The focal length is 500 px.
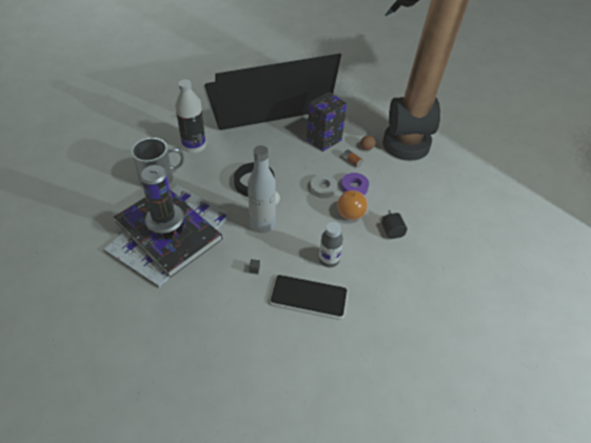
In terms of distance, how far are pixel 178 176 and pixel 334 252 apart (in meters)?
0.47

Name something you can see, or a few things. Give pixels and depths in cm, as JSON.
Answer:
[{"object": "can", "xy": [158, 194], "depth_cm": 100.8}, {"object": "laptop", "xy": [271, 91], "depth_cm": 131.1}, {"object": "bottle", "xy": [190, 119], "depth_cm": 123.9}, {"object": "charger", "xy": [394, 225], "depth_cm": 113.5}]

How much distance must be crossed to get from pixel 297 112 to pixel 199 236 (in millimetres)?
513

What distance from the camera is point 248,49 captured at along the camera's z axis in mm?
1659

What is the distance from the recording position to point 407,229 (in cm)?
114.7

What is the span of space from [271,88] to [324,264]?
0.50 meters

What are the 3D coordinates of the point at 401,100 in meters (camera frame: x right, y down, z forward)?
(0.266, -0.303, 1.256)

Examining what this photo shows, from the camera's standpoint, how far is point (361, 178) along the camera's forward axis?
4.129 feet

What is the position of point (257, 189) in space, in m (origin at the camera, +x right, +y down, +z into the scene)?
(-0.080, -0.067, 1.052)

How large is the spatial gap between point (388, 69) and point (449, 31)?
0.57 metres

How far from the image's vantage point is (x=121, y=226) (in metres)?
1.14

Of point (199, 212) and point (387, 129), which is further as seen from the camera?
point (387, 129)

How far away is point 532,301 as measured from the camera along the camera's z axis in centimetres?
107.2

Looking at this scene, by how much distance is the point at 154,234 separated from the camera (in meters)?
1.08

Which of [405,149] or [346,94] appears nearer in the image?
[405,149]

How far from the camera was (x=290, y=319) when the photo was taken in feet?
3.35

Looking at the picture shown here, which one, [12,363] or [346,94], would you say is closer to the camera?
[12,363]

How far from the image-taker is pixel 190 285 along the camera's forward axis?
1063 millimetres
